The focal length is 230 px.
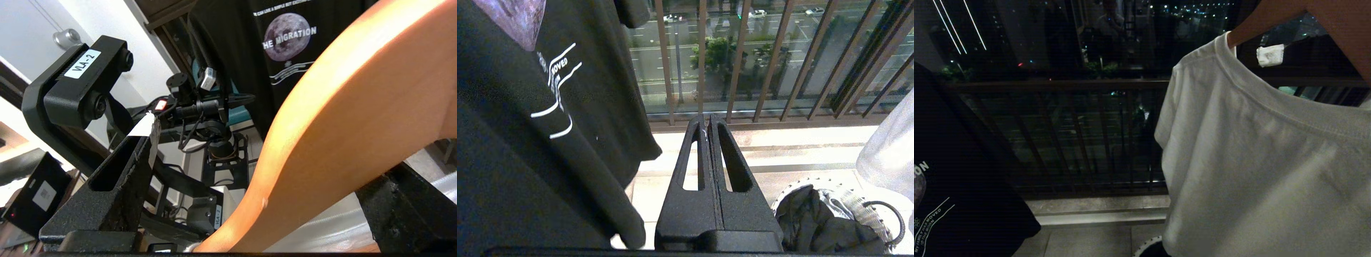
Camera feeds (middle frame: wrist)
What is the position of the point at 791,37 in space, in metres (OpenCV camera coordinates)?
(0.421, -0.377, 0.923)

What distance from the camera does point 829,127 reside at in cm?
114.9

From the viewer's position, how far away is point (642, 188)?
1.218m

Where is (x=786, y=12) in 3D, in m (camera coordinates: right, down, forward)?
(0.370, -0.439, 0.854)

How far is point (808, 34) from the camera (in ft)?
2.993

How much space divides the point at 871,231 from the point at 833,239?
5.57 inches

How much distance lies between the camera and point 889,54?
956 millimetres

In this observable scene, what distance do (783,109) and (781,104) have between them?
0.101 feet

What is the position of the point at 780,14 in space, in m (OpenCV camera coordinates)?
(0.352, -0.437, 0.864)

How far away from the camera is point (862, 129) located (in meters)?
1.150

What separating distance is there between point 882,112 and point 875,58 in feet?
1.121

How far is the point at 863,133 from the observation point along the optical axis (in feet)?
3.746

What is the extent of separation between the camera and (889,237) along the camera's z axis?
29.99 inches

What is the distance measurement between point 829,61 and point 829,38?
111mm

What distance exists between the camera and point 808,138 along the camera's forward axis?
1124mm

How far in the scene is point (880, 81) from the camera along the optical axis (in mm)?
1077

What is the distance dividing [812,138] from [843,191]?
31.4cm

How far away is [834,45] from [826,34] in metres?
0.071
